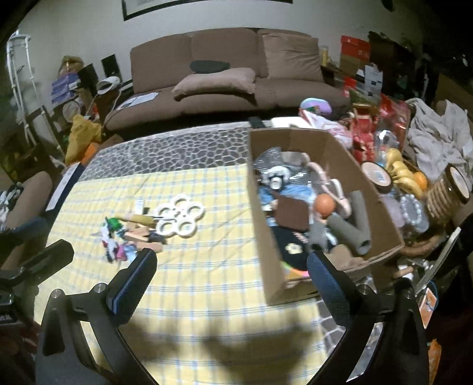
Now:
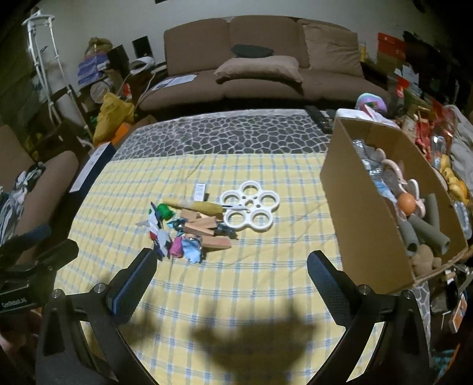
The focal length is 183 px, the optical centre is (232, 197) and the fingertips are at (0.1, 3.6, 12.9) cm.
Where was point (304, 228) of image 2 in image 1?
[223, 233]
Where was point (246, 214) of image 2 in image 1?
[174, 223]
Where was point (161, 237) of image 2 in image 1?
[110, 244]
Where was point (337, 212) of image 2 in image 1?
[256, 218]
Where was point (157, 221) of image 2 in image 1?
[109, 232]
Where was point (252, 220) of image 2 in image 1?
[179, 228]
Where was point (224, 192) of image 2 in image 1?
[159, 206]
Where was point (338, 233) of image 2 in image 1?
[255, 236]
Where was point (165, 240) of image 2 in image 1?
[113, 247]
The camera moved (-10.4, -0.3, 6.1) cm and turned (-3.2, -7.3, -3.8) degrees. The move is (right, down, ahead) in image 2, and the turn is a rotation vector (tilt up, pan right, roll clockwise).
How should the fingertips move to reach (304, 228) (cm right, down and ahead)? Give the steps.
In image 1: (223, 233)
Lens distortion: too large to triangulate
Depth ≈ 30.8 cm
Right of the camera ≈ 13.0 cm
Down from the camera ≈ 5.7 cm
Offset = (right, down, depth) - fingertips = (13.0, 5.7, 30.8) - (0.1, 3.6, 12.9) = (12.9, 2.1, 17.9) cm
Is that point where the fingertips would close? no
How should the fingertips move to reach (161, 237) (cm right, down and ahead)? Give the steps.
In image 1: (110, 244)
Lens distortion: too large to triangulate
Depth ≈ 30.2 cm
Right of the camera ≈ -12.6 cm
Down from the camera ≈ 7.2 cm
Offset = (right, down, depth) - fingertips = (-12.6, 7.2, 30.2) - (0.1, 3.6, 12.9) = (-12.7, 3.6, 17.3) cm
Is that point where the fingertips would close? no
